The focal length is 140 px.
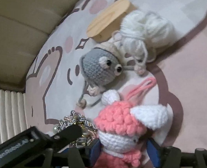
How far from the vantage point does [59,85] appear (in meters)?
0.306

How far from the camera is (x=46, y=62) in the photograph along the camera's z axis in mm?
376

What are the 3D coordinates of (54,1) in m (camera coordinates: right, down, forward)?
(-0.143, -0.234, 0.341)

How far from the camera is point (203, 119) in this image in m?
0.122

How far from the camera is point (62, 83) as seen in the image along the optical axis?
0.992 feet

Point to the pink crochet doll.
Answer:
[122,135]

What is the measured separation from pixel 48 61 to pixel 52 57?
0.073 feet

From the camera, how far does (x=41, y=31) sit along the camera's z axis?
414mm

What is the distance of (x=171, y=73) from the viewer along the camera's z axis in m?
0.160

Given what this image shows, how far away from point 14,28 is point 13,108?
0.850 feet

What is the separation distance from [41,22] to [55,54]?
13.5cm

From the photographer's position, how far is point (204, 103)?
0.413 ft

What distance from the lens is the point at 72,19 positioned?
0.347 m

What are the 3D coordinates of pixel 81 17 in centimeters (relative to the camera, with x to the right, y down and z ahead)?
(-5.6, -16.1, 32.1)
